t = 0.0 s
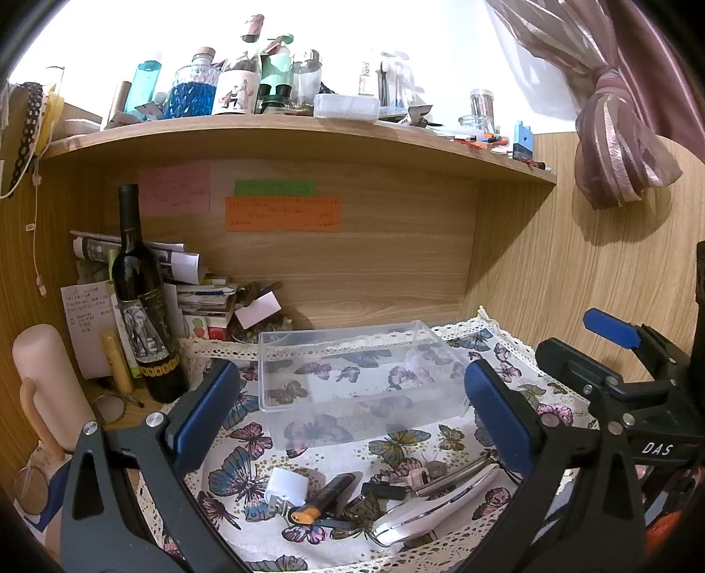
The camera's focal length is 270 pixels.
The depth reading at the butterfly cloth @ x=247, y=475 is twenty-one centimetres.
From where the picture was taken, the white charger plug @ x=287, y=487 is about eighteen centimetres away.
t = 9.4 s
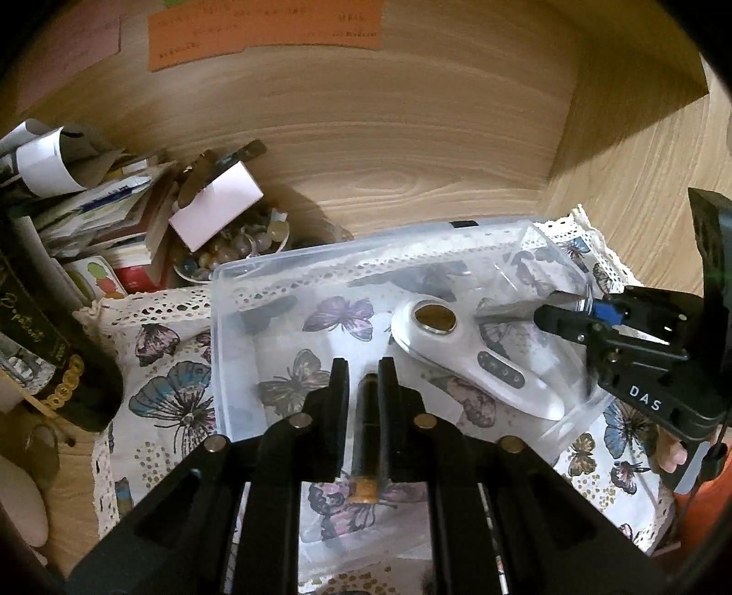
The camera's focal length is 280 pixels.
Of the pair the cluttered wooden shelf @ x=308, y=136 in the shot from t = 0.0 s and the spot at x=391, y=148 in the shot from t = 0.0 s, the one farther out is the spot at x=391, y=148 in the shot from t = 0.0 s.
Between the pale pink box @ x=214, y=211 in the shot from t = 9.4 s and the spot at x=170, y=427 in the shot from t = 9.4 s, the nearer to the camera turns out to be the spot at x=170, y=427 in the shot from t = 9.4 s.
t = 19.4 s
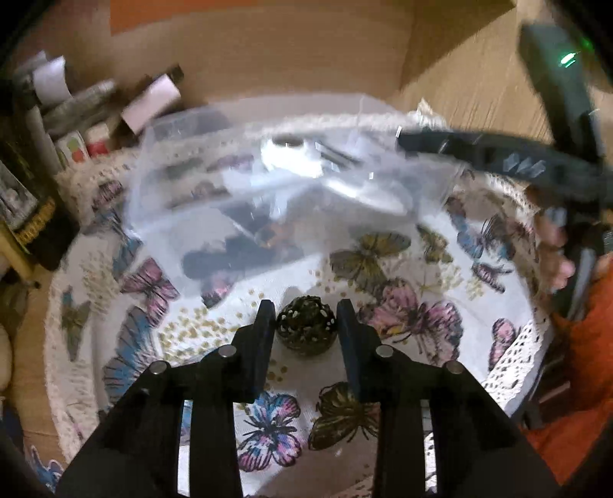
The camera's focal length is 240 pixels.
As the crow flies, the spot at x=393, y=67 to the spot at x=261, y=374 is fifty-three centimetres.
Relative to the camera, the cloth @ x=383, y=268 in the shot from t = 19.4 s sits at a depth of seventeen centimetres.
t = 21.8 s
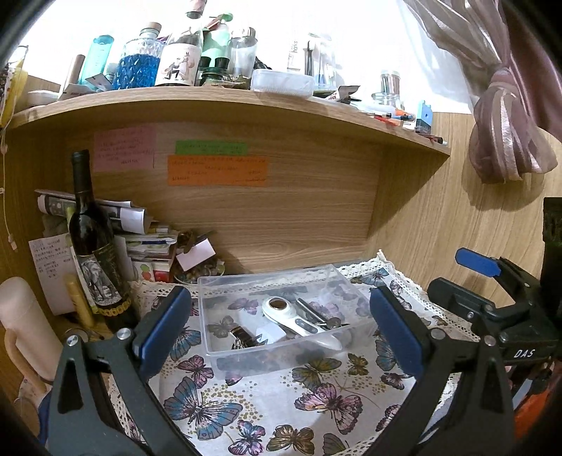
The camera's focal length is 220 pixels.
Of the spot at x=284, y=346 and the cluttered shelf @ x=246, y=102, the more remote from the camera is the spot at x=284, y=346.
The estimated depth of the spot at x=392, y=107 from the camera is twenty-nine centimetres.
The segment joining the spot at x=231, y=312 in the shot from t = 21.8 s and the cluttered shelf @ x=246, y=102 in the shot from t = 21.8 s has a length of thirty-three centimetres.
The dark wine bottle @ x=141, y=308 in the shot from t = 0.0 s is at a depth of twenty-five centimetres.
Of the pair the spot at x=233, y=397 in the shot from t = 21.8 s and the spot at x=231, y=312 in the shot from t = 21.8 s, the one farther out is the spot at x=231, y=312 in the shot from t = 21.8 s.
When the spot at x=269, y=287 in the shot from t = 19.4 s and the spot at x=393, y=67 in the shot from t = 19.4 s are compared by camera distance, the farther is the spot at x=393, y=67 in the shot from t = 19.4 s.
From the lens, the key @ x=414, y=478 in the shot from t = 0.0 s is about twenty-three centimetres away.
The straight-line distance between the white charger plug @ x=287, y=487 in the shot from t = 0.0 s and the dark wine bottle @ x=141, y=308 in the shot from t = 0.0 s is twenty-five centimetres.
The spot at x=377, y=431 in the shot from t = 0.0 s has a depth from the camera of twenty-eight centimetres.
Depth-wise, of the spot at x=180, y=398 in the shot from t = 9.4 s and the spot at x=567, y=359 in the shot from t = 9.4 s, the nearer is the spot at x=180, y=398 in the shot from t = 9.4 s.
